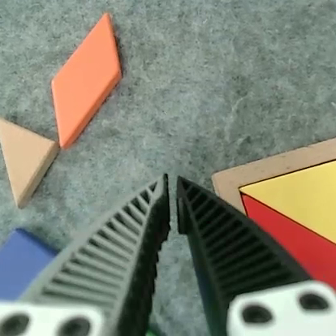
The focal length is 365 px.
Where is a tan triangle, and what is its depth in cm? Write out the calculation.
Pixel: (24, 157)
Edges: (5, 162), (58, 149)
Apparent span = sqrt((58 - 5)**2 + (162 - 149)**2) = 55 px
Actual span ~ 2.5 cm
Distance from the camera = focal length * actual span / apparent span = 365 * 2.5 / 55 = 16.6 cm
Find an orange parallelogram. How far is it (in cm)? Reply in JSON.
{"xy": [86, 81], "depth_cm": 18.0}
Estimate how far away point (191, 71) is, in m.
0.186
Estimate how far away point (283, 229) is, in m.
0.164
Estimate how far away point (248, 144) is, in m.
0.176
